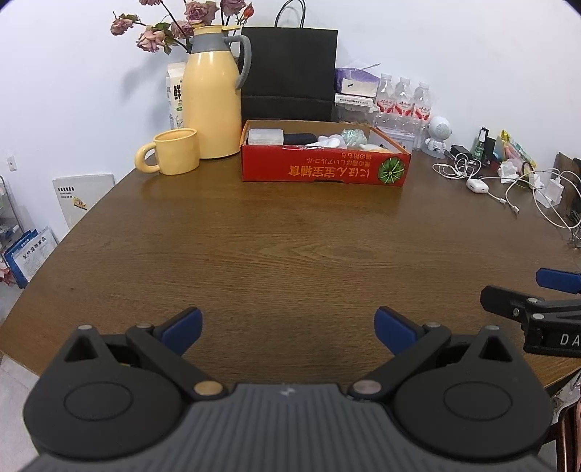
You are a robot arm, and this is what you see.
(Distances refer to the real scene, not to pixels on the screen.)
How far is the point at (361, 131) to the point at (387, 272)? Approximately 40.7 cm.
How far is the point at (244, 14) to the point at (428, 239)? Approximately 56.6 cm.
How far is the point at (160, 350) to the point at (460, 184)? Approximately 69.7 cm.
I want to know how far the point at (129, 149) is from the camera. Approximately 81.9 cm.
how far away is the point at (244, 14) from the camera in this shot Approximately 41.8 cm.
Camera-to-point at (387, 272) range? Approximately 30.9 cm.
Looking at this photo, is the point at (460, 184) or the point at (428, 239) farther from where the picture was taken? The point at (460, 184).
